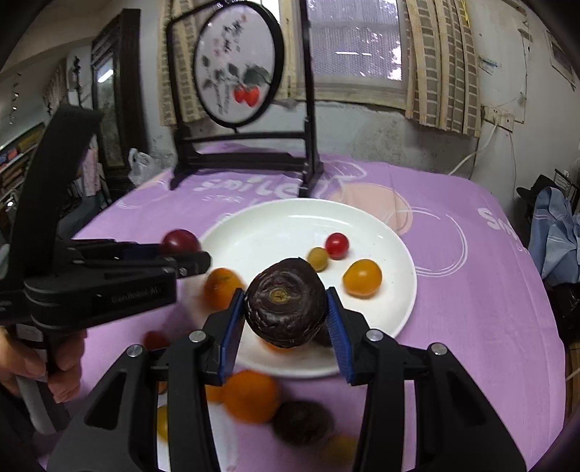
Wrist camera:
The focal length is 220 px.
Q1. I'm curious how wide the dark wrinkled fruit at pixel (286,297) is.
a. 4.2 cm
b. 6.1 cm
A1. a

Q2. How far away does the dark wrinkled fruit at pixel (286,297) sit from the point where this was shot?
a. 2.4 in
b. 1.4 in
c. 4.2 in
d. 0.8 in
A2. c

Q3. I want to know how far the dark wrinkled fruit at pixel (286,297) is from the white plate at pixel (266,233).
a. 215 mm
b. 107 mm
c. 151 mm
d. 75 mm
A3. a

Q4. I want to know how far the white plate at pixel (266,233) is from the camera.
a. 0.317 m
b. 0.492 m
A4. a

